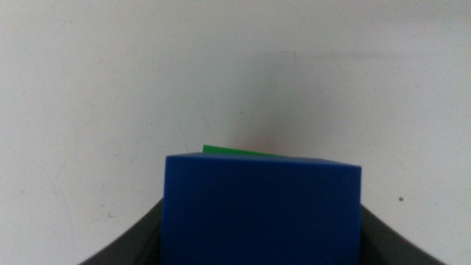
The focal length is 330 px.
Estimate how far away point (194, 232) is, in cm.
9.0
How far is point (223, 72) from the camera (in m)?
0.306
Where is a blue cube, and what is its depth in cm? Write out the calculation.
Location: (260, 210)
Endpoints: (163, 209), (360, 209)
Apparent size = 360 - 163 = 197 px
True size ≈ 5.7 cm
Distance = focal length · true size / apparent size = 330 · 5.7 / 197 = 9.5 cm
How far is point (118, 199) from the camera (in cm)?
28.4
